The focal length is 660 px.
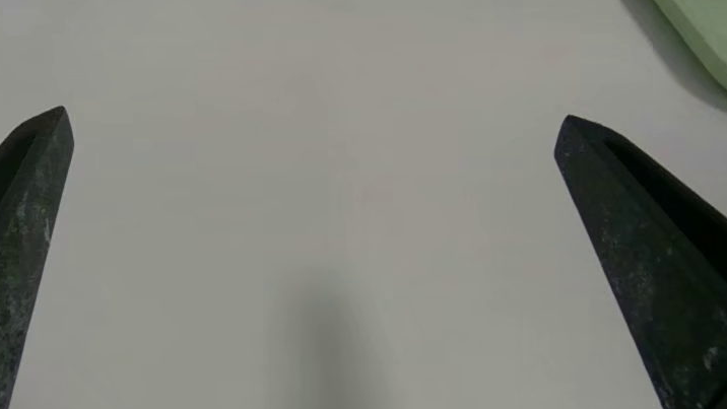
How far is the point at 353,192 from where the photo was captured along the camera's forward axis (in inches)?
9.04

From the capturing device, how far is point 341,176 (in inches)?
9.22

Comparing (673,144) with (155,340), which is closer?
(155,340)

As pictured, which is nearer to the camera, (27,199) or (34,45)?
(27,199)

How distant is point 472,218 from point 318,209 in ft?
0.168

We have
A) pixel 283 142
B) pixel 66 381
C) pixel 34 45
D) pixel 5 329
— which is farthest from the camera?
pixel 34 45

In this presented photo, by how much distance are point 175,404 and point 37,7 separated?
21.4 cm

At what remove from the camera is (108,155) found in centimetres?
23.1

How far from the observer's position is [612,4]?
1.054 feet

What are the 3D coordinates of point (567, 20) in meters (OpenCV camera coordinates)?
(0.092, -0.084, 0.310)

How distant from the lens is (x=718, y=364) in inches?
3.50

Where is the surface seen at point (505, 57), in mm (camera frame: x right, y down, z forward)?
(59, -63, 288)

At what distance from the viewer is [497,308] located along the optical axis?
20.5cm

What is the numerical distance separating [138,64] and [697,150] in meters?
0.220

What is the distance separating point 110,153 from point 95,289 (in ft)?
0.195

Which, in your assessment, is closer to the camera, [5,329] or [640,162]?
[5,329]

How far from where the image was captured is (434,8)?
0.309 m

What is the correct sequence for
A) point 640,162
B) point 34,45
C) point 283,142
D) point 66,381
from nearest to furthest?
point 640,162, point 66,381, point 283,142, point 34,45

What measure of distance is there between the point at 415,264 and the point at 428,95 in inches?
3.27

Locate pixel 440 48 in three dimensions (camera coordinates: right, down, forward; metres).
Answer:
(0.033, -0.068, 0.289)

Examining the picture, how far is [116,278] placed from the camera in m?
0.197

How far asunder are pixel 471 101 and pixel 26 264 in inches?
8.00

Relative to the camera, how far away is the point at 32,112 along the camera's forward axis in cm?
24.2
